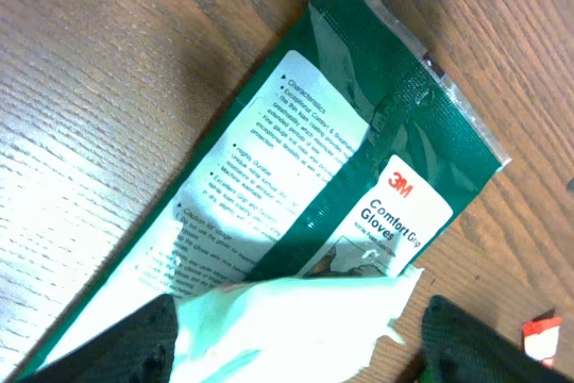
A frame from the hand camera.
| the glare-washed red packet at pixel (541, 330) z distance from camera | 275 millimetres |
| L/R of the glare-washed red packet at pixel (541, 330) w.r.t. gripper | right |
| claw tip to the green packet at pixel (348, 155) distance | 88 millimetres |
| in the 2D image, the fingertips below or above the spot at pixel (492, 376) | above |
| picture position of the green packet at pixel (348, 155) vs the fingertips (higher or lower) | higher |
